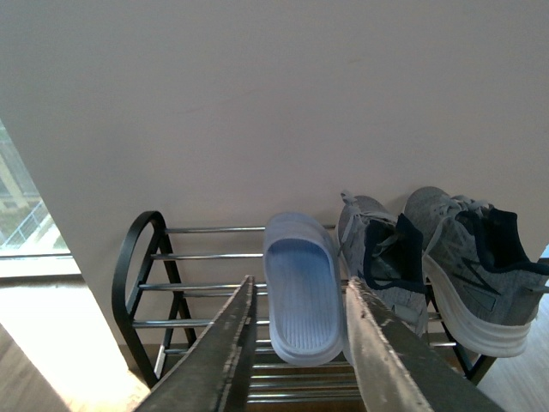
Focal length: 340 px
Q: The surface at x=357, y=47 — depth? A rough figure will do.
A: 429 millimeters
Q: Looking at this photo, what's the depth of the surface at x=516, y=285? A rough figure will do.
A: 314 millimeters
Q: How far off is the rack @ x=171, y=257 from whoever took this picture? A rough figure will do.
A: 521 millimeters
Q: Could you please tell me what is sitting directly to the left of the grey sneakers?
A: A light blue slipper is directly to the left of the grey sneakers.
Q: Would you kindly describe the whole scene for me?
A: A metal rack with silver rails and a black frame stands against a plain, pale wall. A light blue slipper and a pair of grey sneakers rest on it. Bright light falls on the floor at the left, near a window, and the gripper's fingers reach in from the bottom.
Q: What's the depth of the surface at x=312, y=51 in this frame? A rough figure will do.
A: 431 millimeters
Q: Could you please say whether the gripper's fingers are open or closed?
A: The gripper's fingers are open, with a gap between their tips.
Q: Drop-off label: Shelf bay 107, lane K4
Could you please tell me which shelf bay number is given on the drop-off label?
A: The label gives shelf bay 107.
